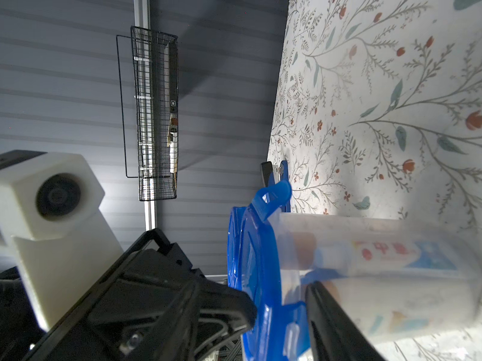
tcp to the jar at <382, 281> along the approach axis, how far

~1.6 cm

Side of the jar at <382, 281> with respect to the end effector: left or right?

Right

